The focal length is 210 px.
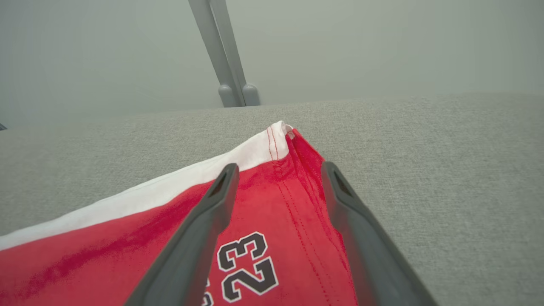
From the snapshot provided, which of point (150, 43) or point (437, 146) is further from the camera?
point (150, 43)

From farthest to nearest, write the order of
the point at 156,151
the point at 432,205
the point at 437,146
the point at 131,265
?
the point at 156,151
the point at 437,146
the point at 432,205
the point at 131,265

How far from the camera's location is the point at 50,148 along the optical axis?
0.892 ft

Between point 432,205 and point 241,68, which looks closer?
point 432,205

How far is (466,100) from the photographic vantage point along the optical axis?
244 mm

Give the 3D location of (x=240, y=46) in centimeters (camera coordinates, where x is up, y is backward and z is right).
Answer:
(24.1, -48.1, -7.5)

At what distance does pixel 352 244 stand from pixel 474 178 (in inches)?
6.62

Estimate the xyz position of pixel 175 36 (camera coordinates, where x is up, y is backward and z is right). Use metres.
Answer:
(0.268, -0.482, -0.227)

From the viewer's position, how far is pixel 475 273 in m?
0.124

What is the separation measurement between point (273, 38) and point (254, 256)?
458 millimetres

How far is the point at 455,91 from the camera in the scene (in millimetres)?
509

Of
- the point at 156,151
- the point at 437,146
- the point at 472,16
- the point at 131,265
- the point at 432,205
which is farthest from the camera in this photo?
the point at 472,16

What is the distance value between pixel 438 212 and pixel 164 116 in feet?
1.055

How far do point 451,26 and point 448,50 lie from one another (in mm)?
51

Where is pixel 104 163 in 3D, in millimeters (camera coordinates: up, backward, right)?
(-13, -230, -189)

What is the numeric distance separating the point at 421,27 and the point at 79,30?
30.44 inches

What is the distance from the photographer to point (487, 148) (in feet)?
0.610

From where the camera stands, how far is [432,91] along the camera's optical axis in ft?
1.688

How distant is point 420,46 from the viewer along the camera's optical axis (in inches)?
17.47

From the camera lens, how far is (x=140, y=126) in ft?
0.919

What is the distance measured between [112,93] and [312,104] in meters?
0.645

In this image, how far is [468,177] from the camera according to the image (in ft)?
0.551

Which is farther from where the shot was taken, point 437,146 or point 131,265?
point 437,146
